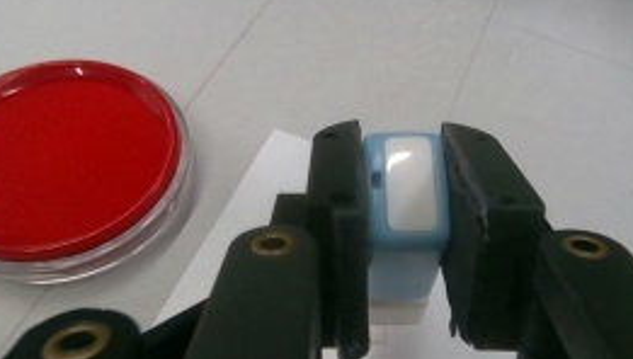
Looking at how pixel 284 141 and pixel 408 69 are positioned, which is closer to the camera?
pixel 284 141

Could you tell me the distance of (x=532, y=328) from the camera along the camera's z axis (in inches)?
3.09

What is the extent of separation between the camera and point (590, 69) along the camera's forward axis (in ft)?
0.732

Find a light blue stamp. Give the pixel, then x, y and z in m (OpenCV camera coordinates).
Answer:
(403, 187), at (0.017, 0.002, 0.101)

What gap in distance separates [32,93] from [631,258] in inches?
7.33

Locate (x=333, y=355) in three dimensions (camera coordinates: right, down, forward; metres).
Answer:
(0.005, 0.052, 0.151)

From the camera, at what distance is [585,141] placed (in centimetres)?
20.0

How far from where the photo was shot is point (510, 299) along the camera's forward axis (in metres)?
0.085

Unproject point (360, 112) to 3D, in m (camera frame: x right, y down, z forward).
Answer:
(0.017, -0.025, 0.205)

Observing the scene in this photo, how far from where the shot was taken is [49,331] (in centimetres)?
6.4

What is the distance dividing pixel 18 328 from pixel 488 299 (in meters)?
0.136

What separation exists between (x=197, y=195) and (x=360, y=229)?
10.8 cm

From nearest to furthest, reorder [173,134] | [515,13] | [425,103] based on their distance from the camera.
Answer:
[173,134] → [425,103] → [515,13]

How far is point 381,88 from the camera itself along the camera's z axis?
0.212 meters

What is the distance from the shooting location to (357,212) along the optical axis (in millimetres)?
84

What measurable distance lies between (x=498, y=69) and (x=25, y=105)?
7.01 inches

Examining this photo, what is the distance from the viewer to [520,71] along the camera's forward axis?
22.0 centimetres

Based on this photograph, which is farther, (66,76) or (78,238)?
(66,76)
